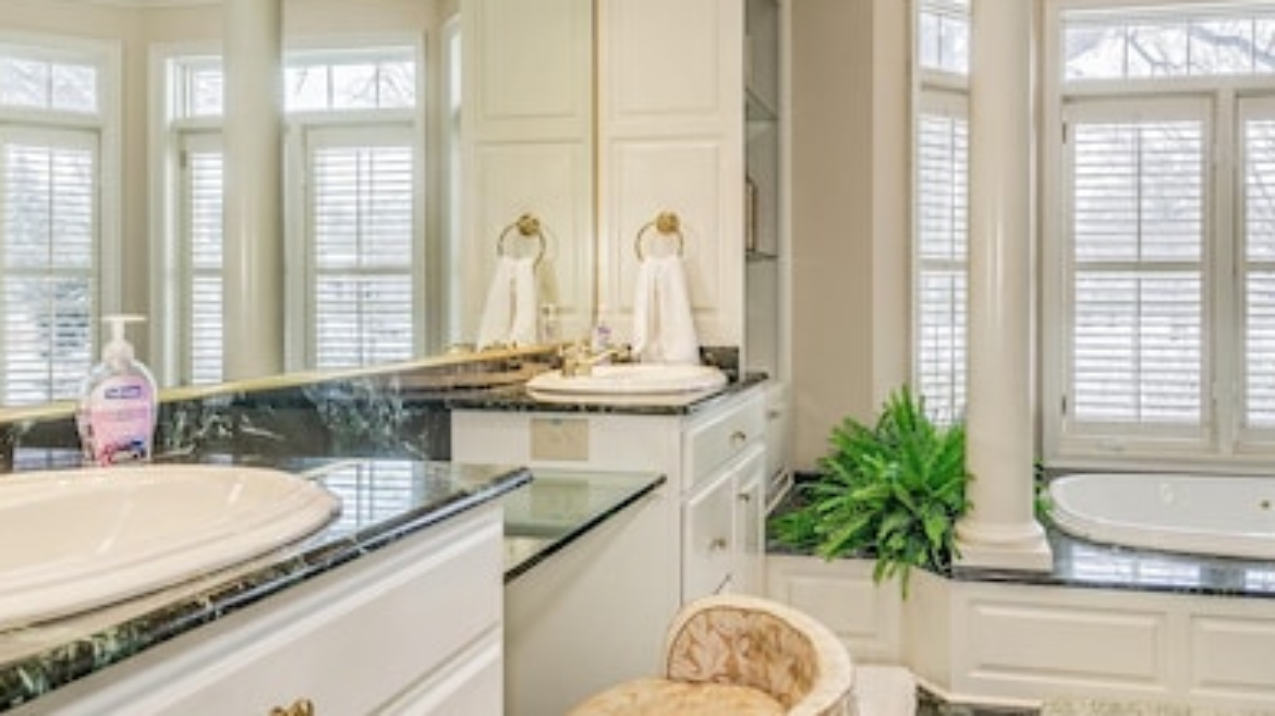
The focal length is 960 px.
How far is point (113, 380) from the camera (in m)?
1.35
